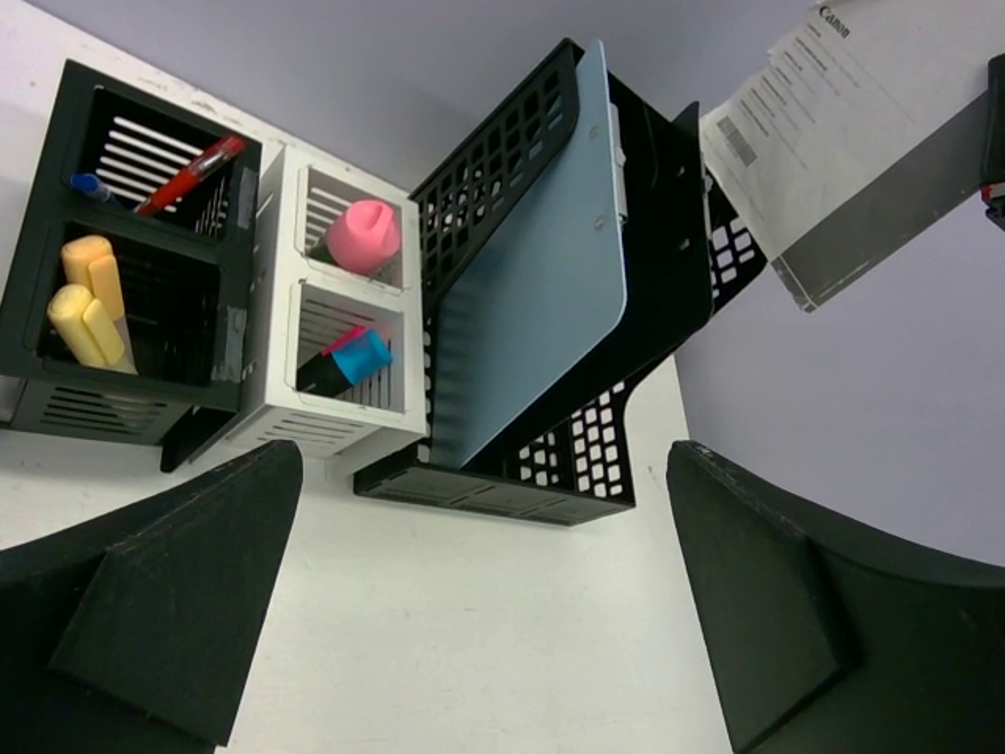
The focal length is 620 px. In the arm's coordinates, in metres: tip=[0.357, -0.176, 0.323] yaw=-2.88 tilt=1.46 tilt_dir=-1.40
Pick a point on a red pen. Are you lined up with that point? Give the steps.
Red pen: pixel (228, 148)
Going straight down, the gripper lands at: (136, 626)
Gap right in the picture ≈ -0.054 m (measured in the arm's xy plane; from this camera angle, the point appears right of the landing spot)
Gap up in the picture ≈ 0.248 m
Picture right, in the arm's axes = (cos(yaw), sin(yaw)) = (cos(-2.88), sin(-2.88)) = (-0.966, -0.259)
Picture up, in the arm's axes = (-sin(yaw), cos(yaw)) = (0.259, -0.966)
Move = gap right · picture right + gap up · picture up = -0.054 · (-0.966, -0.259) + 0.248 · (0.259, -0.966) = (0.116, -0.226) m
Goal = tip + move = (0.357, -0.176) + (0.116, -0.226) = (0.473, -0.402) m
Distance to move = √(0.116² + (-0.226)²) = 0.254 m
Lined up (within 0.02 m)? 0.254 ≥ 0.02, so no
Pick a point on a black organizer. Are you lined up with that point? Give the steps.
Black organizer: pixel (182, 258)
Going straight down, the gripper lands at: (136, 626)
Gap right in the picture ≈ -0.055 m (measured in the arm's xy plane; from this camera angle, the point appears right of the landing spot)
Gap up in the picture ≈ 0.167 m
Picture right, in the arm's axes = (cos(yaw), sin(yaw)) = (cos(-2.88), sin(-2.88)) = (-0.966, -0.259)
Picture up, in the arm's axes = (-sin(yaw), cos(yaw)) = (0.259, -0.966)
Move = gap right · picture right + gap up · picture up = -0.055 · (-0.966, -0.259) + 0.167 · (0.259, -0.966) = (0.096, -0.147) m
Goal = tip + move = (0.357, -0.176) + (0.096, -0.147) = (0.453, -0.323) m
Distance to move = √(0.096² + (-0.147)²) = 0.176 m
Lined up (within 0.02 m)? 0.176 ≥ 0.02, so no
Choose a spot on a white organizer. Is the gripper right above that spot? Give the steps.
White organizer: pixel (308, 302)
Going straight down, the gripper lands at: (136, 626)
Gap right in the picture ≈ 0.022 m
Gap up in the picture ≈ 0.186 m
Picture right, in the arm's axes = (cos(yaw), sin(yaw)) = (cos(-2.88), sin(-2.88)) = (-0.966, -0.259)
Picture up, in the arm's axes = (-sin(yaw), cos(yaw)) = (0.259, -0.966)
Move = gap right · picture right + gap up · picture up = 0.022 · (-0.966, -0.259) + 0.186 · (0.259, -0.966) = (0.027, -0.185) m
Goal = tip + move = (0.357, -0.176) + (0.027, -0.185) = (0.384, -0.361) m
Distance to move = √(0.027² + (-0.185)²) = 0.187 m
Lined up (within 0.02 m)? 0.187 ≥ 0.02, so no
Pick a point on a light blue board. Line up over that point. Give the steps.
Light blue board: pixel (539, 297)
Going straight down, the gripper lands at: (136, 626)
Gap right in the picture ≈ 0.121 m
Gap up in the picture ≈ 0.175 m
Picture right, in the arm's axes = (cos(yaw), sin(yaw)) = (cos(-2.88), sin(-2.88)) = (-0.966, -0.259)
Picture up, in the arm's axes = (-sin(yaw), cos(yaw)) = (0.259, -0.966)
Move = gap right · picture right + gap up · picture up = 0.121 · (-0.966, -0.259) + 0.175 · (0.259, -0.966) = (-0.072, -0.200) m
Goal = tip + move = (0.357, -0.176) + (-0.072, -0.200) = (0.285, -0.376) m
Distance to move = √((-0.072)² + (-0.200)²) = 0.213 m
Lined up to begin with (within 0.02 m)? 0.213 ≥ 0.02, so no
